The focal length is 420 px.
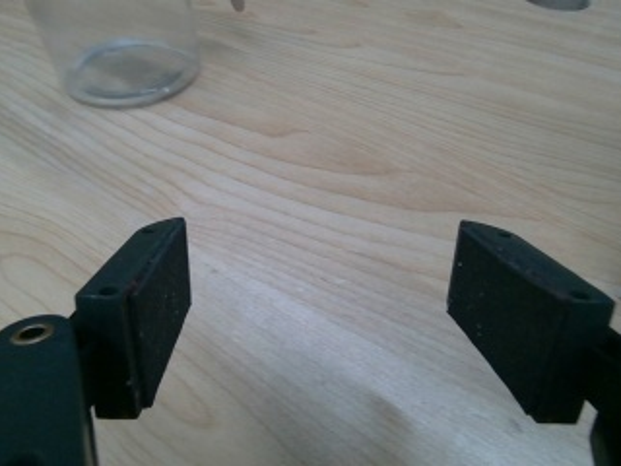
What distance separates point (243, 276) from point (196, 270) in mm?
17

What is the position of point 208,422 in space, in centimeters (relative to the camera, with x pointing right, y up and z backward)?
(-2.9, -5.4, -11.9)

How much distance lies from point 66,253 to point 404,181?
14.1 cm

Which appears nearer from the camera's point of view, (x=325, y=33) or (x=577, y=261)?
(x=577, y=261)

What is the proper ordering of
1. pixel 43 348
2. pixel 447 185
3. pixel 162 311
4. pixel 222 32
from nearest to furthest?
pixel 43 348
pixel 162 311
pixel 447 185
pixel 222 32

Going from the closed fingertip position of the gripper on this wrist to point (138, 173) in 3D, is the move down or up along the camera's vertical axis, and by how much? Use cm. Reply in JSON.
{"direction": "up", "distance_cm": 3.3}

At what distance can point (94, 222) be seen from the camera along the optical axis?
165 mm

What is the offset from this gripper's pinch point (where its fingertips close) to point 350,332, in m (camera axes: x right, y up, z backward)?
(0.011, -0.026, -0.027)

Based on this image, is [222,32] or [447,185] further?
[222,32]

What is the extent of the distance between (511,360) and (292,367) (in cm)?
6.8

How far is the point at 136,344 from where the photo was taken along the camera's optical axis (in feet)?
0.22

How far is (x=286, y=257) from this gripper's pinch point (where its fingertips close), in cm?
4.7

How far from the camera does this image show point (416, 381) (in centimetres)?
13.1

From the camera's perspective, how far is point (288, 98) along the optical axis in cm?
22.7

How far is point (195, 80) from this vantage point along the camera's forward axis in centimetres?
23.5

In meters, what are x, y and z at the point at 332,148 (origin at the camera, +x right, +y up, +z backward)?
(0.010, 0.040, -0.200)

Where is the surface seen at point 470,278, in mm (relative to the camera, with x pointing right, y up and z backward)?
(34, -10, -93)

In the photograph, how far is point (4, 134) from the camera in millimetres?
197

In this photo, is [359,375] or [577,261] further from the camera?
[577,261]

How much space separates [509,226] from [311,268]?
8.3cm

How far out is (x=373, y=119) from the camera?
21.7cm

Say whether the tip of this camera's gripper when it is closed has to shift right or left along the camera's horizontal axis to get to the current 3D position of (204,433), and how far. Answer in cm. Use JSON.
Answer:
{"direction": "left", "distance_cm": 3.2}

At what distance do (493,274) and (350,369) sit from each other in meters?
0.06

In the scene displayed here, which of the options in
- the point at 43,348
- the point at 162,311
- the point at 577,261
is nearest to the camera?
the point at 43,348

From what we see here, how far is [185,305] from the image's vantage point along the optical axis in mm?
97

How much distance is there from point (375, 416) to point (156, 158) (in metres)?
0.14

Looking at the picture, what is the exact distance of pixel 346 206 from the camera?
17.7cm
